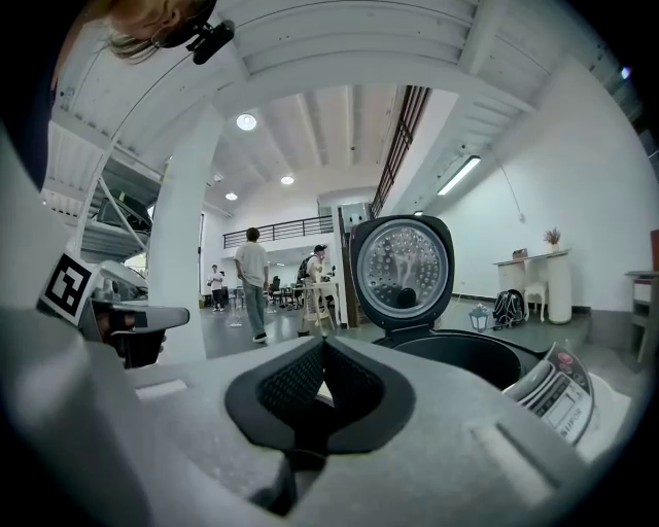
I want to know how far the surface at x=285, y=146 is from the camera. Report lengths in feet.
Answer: 15.0 ft
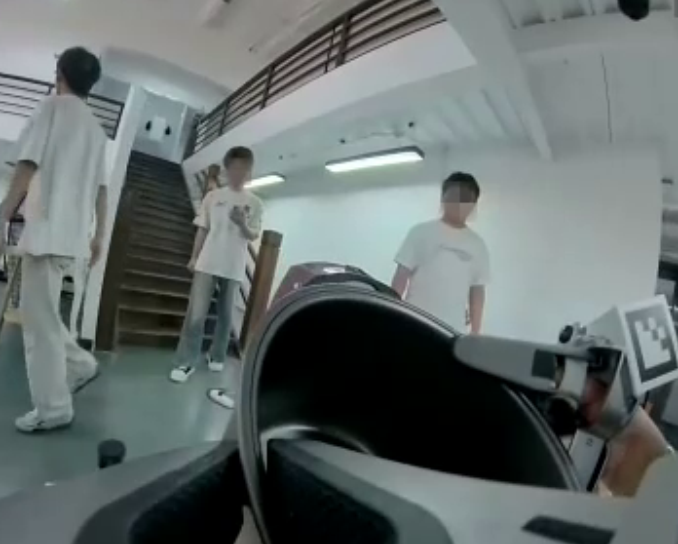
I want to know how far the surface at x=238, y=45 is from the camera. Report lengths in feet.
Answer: 16.3 ft
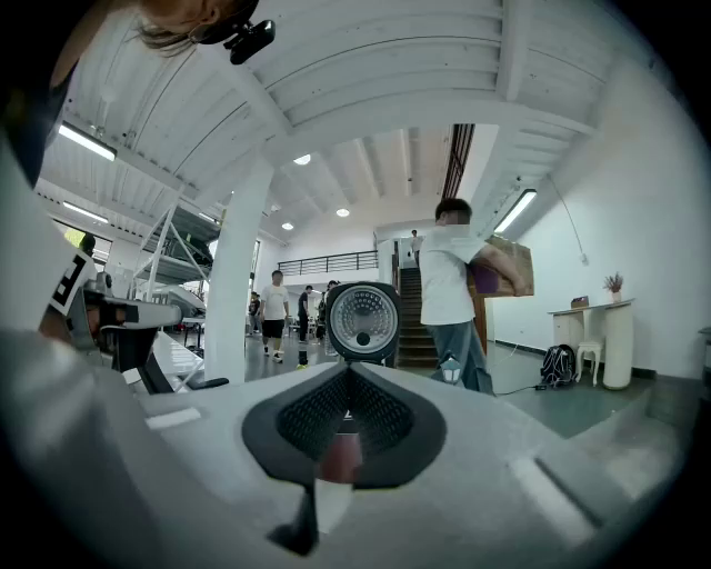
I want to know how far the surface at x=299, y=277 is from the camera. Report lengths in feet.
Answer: 22.6 ft
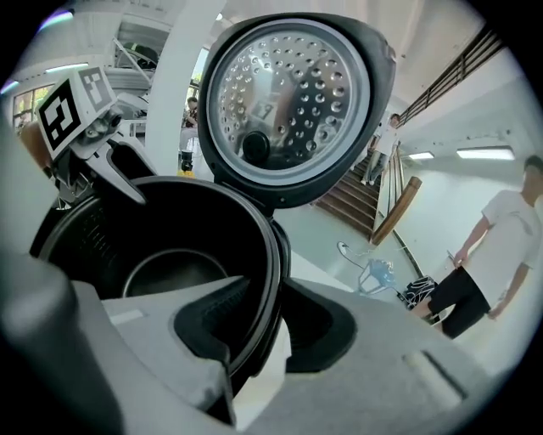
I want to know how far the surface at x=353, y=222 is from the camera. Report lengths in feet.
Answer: 6.7 ft
